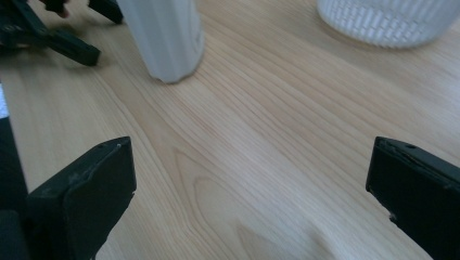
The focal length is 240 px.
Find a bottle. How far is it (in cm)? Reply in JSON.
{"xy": [163, 21], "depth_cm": 17.3}
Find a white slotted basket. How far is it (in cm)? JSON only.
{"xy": [393, 24], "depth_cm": 19.6}
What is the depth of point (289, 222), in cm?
13.9
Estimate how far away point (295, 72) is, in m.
0.213
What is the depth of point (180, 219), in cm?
14.7
